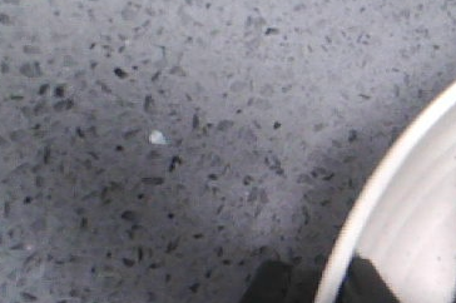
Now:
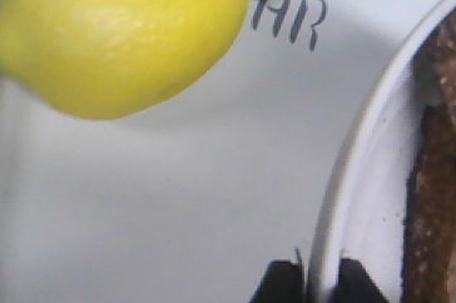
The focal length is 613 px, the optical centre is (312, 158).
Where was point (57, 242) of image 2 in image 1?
out of view
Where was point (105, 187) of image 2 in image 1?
out of view
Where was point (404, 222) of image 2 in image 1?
moved
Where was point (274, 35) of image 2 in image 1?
out of view
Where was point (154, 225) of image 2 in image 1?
out of view
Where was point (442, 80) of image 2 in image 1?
moved
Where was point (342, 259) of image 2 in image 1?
on the gripper
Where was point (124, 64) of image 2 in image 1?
out of view
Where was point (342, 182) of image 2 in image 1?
moved
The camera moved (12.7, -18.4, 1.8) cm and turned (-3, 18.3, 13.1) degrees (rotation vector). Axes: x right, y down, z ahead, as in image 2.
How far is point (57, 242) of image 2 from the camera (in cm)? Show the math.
Match in image 1: out of view, so can't triangulate
Depth: about 21.5 cm
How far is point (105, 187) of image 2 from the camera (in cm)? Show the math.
Match in image 1: out of view, so can't triangulate
Depth: about 22.9 cm
